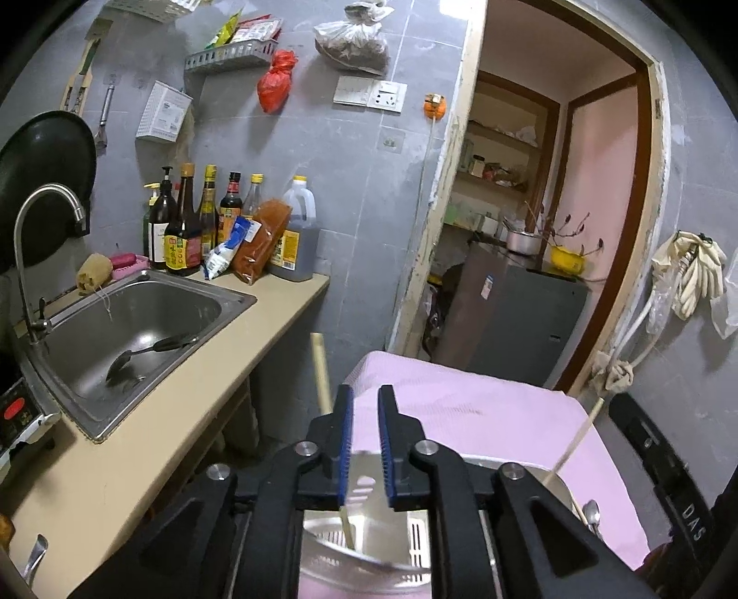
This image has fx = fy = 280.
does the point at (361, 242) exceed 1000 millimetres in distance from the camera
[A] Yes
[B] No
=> [B]
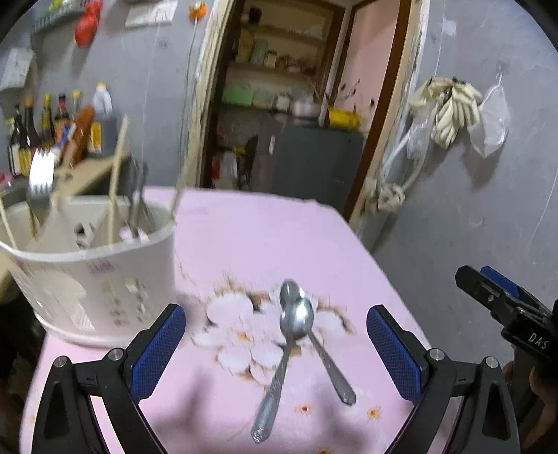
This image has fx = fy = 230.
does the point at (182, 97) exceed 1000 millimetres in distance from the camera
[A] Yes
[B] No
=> [B]
